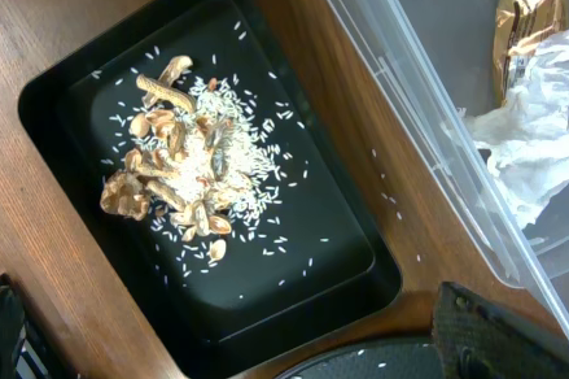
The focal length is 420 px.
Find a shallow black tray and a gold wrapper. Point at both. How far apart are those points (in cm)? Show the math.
Shallow black tray: pixel (232, 317), depth ≈ 36.4 cm
Gold wrapper: pixel (532, 9), depth ≈ 26.9 cm
Gap across the image ≈ 30.3 cm
Depth gap = 36.4 − 26.9 = 9.5 cm
Total distance = √(gap across the image² + depth gap²) = √(30.3² + 9.5²) = 31.8 cm
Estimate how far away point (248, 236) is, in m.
0.347
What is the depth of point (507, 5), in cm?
28.1
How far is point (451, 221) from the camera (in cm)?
33.1
